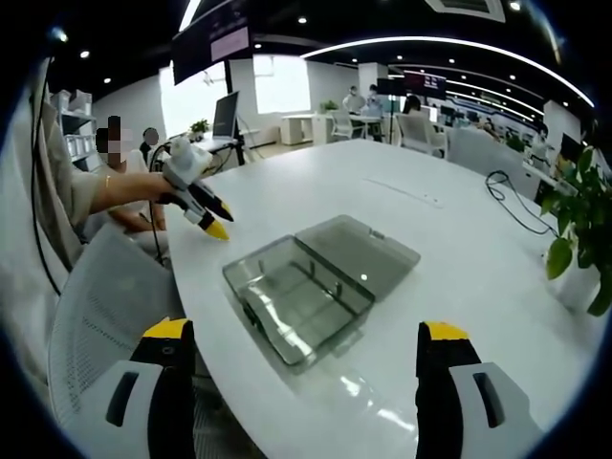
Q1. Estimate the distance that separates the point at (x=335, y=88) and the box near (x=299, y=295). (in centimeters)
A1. Around 630.7 cm, point to point.

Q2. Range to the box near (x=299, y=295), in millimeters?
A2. Around 262 mm.

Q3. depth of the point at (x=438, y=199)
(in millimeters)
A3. It's roughly 467 mm from the lens.

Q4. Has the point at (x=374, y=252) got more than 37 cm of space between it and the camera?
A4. No

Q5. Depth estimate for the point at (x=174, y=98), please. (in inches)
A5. About 116.7 in.

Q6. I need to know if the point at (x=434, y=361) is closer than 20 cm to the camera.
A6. Yes

